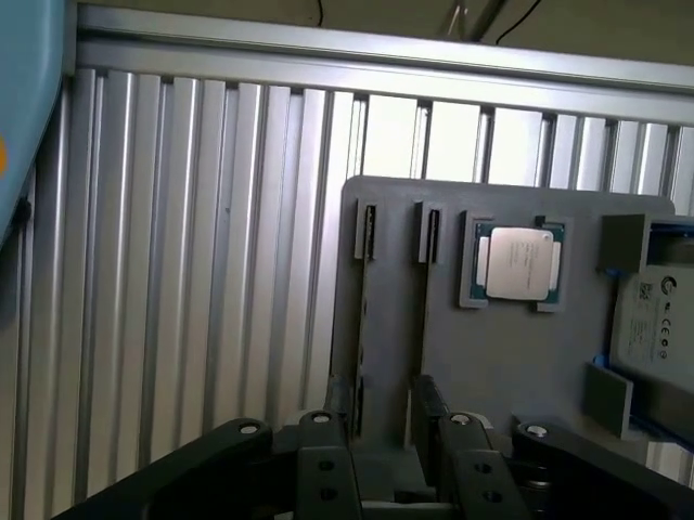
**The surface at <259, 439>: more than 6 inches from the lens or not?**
nope

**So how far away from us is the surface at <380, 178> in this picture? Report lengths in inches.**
10.3

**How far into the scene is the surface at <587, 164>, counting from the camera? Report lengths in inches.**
10.6

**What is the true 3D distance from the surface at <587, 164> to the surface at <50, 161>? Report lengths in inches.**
13.3

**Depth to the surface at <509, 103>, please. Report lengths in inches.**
10.5

